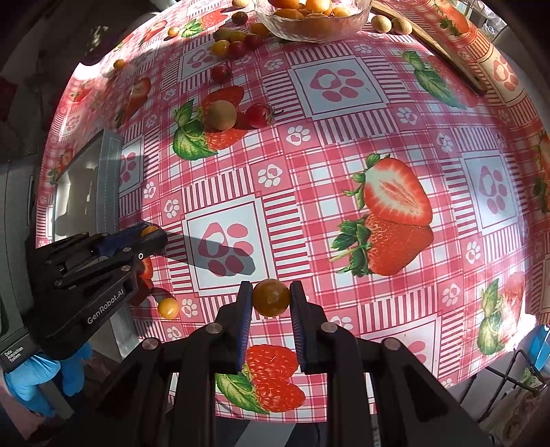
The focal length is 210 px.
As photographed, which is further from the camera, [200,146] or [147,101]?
[147,101]

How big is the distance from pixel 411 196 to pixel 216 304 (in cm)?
18.0

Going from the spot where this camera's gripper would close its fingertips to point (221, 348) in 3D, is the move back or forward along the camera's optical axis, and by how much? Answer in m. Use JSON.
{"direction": "back", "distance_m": 0.057}

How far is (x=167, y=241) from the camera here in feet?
0.614

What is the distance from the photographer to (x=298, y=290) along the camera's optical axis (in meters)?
0.109

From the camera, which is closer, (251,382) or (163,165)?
(251,382)

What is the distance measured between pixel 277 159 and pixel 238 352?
13.8 centimetres

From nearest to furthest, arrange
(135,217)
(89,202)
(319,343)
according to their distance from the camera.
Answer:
(319,343)
(135,217)
(89,202)

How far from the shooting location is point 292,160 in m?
0.157

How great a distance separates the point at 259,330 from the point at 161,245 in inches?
4.51

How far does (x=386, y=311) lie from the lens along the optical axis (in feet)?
0.441

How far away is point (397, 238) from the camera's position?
0.135 metres

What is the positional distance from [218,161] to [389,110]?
15.8 cm

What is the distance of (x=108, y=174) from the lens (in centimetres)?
19.2

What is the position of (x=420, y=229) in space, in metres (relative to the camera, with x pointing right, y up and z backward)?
(0.113, 0.004, -0.130)

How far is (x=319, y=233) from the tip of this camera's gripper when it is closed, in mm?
56

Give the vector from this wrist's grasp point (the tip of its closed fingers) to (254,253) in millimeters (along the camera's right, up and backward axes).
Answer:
(-13, 22, -35)

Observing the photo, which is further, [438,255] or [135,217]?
[135,217]

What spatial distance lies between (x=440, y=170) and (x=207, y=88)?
0.789 feet

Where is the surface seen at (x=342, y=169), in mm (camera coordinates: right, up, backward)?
(55, 49, -148)

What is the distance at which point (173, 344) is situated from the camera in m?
0.072

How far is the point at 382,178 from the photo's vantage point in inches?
5.46

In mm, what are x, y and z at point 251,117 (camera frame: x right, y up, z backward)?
(-14, 94, -152)

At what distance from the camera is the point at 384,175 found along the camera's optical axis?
0.453 ft

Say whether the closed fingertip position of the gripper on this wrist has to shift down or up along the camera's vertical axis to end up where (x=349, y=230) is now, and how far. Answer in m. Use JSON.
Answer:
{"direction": "up", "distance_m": 0.040}

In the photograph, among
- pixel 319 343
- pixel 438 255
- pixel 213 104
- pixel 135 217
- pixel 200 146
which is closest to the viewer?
pixel 319 343

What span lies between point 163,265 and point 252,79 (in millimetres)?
205
